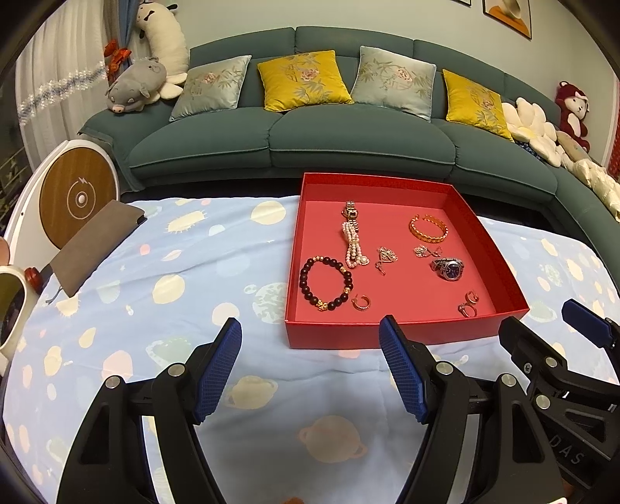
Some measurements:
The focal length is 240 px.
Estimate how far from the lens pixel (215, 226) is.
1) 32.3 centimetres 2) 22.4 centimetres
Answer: 1) 32.3 centimetres
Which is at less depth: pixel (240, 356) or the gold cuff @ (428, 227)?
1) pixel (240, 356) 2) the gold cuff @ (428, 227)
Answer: 1) pixel (240, 356)
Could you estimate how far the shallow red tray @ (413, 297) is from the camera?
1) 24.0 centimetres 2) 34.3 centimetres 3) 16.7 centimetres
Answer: 1) 24.0 centimetres
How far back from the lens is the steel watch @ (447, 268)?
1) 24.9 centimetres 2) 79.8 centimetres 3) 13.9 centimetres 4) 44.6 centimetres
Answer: 1) 24.9 centimetres
